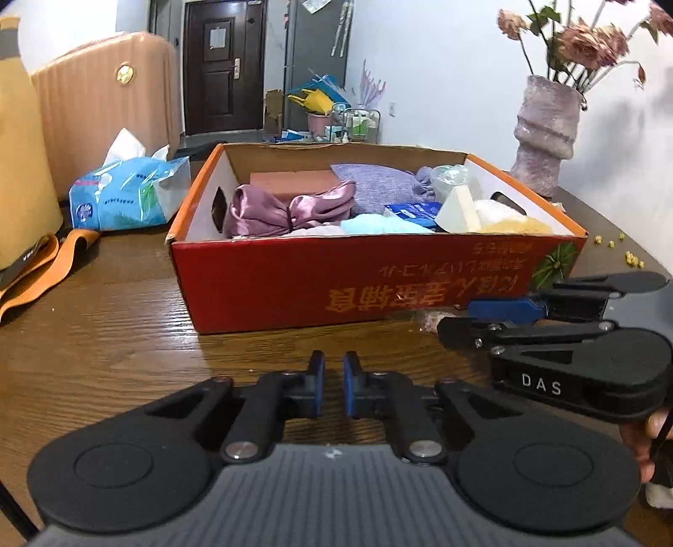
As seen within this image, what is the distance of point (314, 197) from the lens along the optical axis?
0.867 feet

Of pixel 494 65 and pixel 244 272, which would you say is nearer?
pixel 244 272

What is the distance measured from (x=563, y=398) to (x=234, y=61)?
188.19 inches

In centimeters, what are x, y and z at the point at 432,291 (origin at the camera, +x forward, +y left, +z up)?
(20.7, -6.6, -0.8)

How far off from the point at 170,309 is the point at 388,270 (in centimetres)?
15.6

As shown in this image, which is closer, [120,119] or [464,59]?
[120,119]

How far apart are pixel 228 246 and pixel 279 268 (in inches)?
1.21

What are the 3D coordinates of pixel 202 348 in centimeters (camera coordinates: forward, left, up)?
(18.4, 8.5, -4.3)

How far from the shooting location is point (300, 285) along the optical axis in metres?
0.180

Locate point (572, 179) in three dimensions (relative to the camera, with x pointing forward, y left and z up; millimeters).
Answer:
(613, -615, 262)

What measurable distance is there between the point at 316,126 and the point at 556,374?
263.4 cm

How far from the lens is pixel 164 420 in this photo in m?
0.063

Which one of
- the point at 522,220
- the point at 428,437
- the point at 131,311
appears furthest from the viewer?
the point at 522,220

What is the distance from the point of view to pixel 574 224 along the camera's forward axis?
22.8cm

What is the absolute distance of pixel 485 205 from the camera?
0.954 ft

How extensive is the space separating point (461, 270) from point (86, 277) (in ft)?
1.042

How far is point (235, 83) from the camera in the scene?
11.912 feet

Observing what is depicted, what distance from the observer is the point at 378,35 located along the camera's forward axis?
1.655m

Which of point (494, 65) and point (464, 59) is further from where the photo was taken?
point (464, 59)

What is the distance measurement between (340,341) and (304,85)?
2.868m

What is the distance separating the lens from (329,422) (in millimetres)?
153

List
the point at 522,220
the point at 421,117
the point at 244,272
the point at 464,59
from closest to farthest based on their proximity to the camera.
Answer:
the point at 244,272 < the point at 522,220 < the point at 464,59 < the point at 421,117

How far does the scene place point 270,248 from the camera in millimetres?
159
